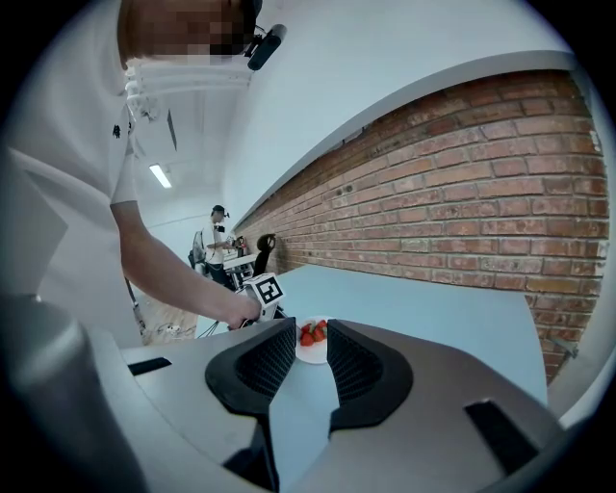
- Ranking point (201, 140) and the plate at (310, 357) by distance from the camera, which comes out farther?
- That's point (201, 140).
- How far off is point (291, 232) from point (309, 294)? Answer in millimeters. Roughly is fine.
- Around 723 mm.
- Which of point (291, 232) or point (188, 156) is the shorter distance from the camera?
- The closer one is point (291, 232).
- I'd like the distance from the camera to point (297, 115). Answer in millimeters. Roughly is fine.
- It's 629 mm away.
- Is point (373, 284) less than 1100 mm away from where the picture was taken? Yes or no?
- Yes
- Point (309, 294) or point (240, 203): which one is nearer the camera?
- That's point (309, 294).
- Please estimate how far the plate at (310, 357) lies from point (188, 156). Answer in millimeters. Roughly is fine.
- ~3919 mm
